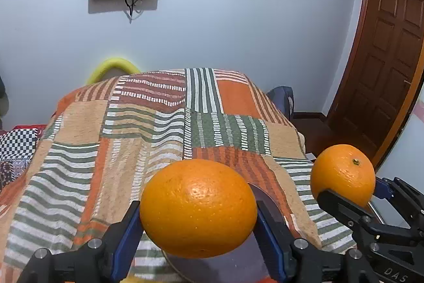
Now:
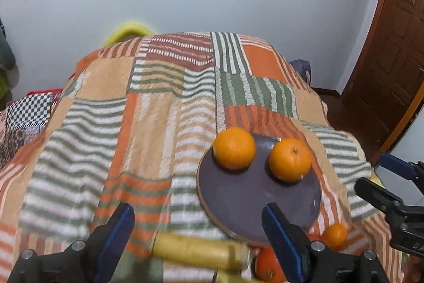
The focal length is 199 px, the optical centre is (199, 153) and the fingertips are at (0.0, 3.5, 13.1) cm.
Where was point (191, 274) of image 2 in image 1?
out of view
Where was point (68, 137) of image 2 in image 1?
[46, 182]
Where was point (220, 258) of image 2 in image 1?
out of view
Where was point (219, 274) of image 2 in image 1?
out of view
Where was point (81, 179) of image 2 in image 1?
[56, 222]
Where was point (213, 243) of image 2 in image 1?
out of view
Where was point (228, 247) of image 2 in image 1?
out of view
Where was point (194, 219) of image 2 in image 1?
[155, 263]
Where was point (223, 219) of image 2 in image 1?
[182, 264]
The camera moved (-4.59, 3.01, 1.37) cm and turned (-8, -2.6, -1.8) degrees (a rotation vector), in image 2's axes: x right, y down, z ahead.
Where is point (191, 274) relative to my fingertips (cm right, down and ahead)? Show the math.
Match in image 1: out of view, so can't triangulate
Estimated depth ≈ 19.8 cm
Right of the camera ≈ -0.9 cm
Down from the camera ≈ 13.9 cm
From the fingertips = (right, down, depth) − fingertips = (-0.9, 13.9, 19.8) − (0.0, 3.5, 13.1) = (-0.9, 10.4, 6.7) cm
Is that point where the fingertips would close? no
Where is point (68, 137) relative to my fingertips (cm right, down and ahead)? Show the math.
Match in image 1: (46, 182)
Lens distortion: too large to triangulate
Estimated depth ≈ 27.8 cm
Right of the camera ≈ -21.8 cm
Down from the camera ≈ -2.6 cm
From the fingertips = (right, down, depth) − fingertips = (-21.8, -2.6, 27.8) − (0.0, 3.5, 13.1) = (-21.8, -6.1, 14.7) cm
Is that point where the fingertips would close? no
